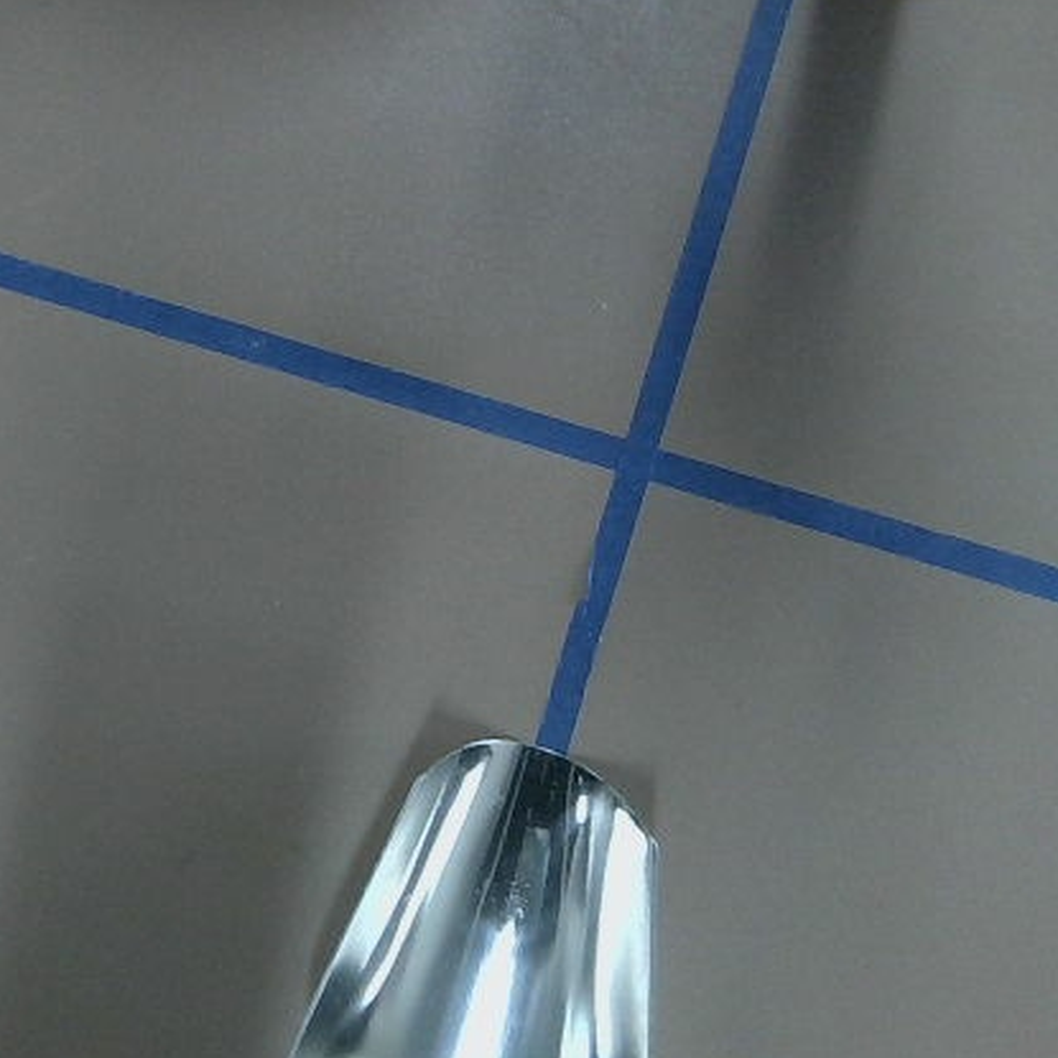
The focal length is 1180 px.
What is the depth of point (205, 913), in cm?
34.2
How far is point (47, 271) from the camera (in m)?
0.350
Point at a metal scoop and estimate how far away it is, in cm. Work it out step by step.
Position in the image: (485, 985)
Edges: (349, 923), (650, 935)
Apparent span = √((650 - 349)² + (935 - 923)²) = 301 px
Real span ≈ 8.3 cm
Distance from the camera = focal length × real span / apparent span = 1180 × 8.3 / 301 = 32.5 cm
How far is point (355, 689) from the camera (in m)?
0.345
